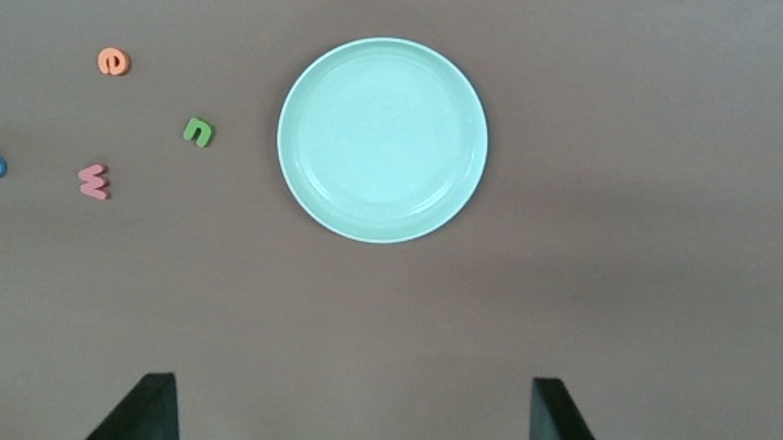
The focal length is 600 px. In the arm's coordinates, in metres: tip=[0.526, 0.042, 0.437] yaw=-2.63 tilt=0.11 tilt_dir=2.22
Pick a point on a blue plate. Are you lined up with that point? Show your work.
Blue plate: at (383, 134)
Spot straight below the gripper: (376, 134)
Offset right in the picture ≈ 0.006 m
Offset up in the picture ≈ 0.001 m
Picture right, in the arm's axes = (cos(yaw), sin(yaw)) = (cos(-2.63), sin(-2.63)) = (-0.872, -0.490)
Picture up, in the arm's axes = (-sin(yaw), cos(yaw)) = (0.490, -0.872)
Move = offset right × picture right + offset up × picture up = 0.006 × (-0.872, -0.490) + 0.001 × (0.490, -0.872) = (-0.005, -0.004) m
New position = tip + move = (0.526, 0.042) + (-0.005, -0.004) = (0.521, 0.038) m
Distance to move = √((-0.005)² + (-0.004)²) = 0.006 m
Lined up (within 0.02 m)? 0.006 < 0.02, so yes
